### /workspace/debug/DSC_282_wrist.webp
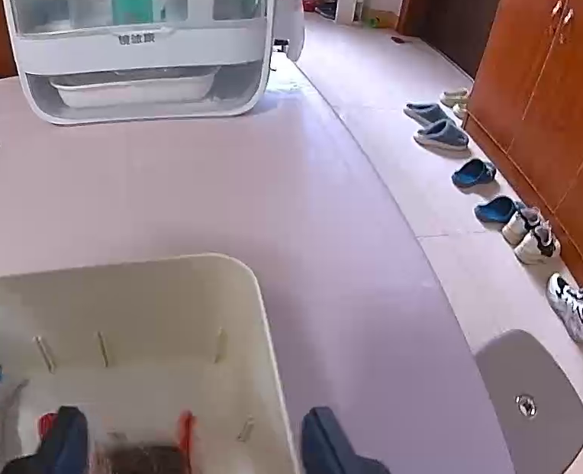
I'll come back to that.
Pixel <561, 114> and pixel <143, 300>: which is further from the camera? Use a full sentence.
Between pixel <561, 114> and pixel <143, 300>, the object deeper in the scene is pixel <561, 114>.

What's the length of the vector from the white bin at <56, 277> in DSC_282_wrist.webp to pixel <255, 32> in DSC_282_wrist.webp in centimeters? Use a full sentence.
The distance separating the white bin at <56, 277> in DSC_282_wrist.webp and pixel <255, 32> in DSC_282_wrist.webp is roughly 29.7 centimetres.

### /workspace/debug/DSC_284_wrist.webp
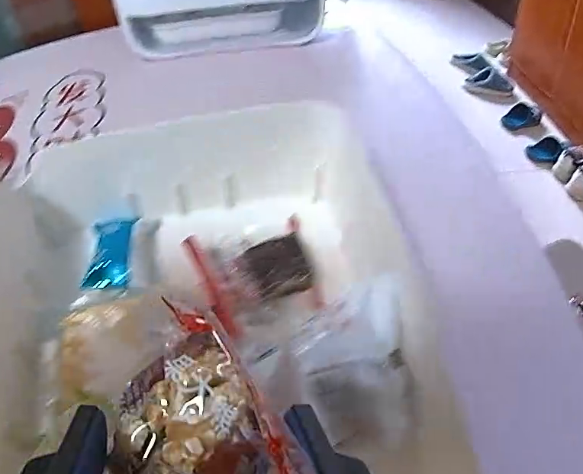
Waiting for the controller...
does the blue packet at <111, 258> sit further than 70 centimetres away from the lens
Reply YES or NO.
NO

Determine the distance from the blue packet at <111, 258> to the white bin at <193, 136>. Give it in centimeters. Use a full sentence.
Measured point to point, the blue packet at <111, 258> and the white bin at <193, 136> are 10.2 centimetres apart.

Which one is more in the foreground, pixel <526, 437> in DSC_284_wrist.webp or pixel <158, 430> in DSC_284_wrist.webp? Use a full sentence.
Measured from the camera, the closer of pixel <526, 437> in DSC_284_wrist.webp and pixel <158, 430> in DSC_284_wrist.webp is pixel <158, 430> in DSC_284_wrist.webp.

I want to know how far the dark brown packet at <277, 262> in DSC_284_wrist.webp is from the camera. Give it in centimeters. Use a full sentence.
Along the camera's viewing axis, the dark brown packet at <277, 262> in DSC_284_wrist.webp is 31.4 centimetres out.

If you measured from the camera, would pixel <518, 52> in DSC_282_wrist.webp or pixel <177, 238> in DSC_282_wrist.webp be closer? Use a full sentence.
Between pixel <518, 52> in DSC_282_wrist.webp and pixel <177, 238> in DSC_282_wrist.webp, the one that comes first in depth is pixel <177, 238> in DSC_282_wrist.webp.

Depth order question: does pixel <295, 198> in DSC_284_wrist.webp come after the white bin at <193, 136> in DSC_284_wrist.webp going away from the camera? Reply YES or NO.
YES

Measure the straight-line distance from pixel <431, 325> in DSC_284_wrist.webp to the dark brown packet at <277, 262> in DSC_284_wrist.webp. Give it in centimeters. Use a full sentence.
The dark brown packet at <277, 262> in DSC_284_wrist.webp lies at a distance from pixel <431, 325> in DSC_284_wrist.webp of about 13.0 centimetres.

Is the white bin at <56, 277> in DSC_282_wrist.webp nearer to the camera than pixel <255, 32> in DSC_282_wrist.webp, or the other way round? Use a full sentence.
From the camera's viewpoint, the closer of pixel <255, 32> in DSC_282_wrist.webp and the white bin at <56, 277> in DSC_282_wrist.webp is the white bin at <56, 277> in DSC_282_wrist.webp.

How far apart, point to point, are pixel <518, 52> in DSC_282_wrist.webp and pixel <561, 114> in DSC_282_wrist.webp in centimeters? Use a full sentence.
The straight-line distance between pixel <518, 52> in DSC_282_wrist.webp and pixel <561, 114> in DSC_282_wrist.webp is 31.5 centimetres.

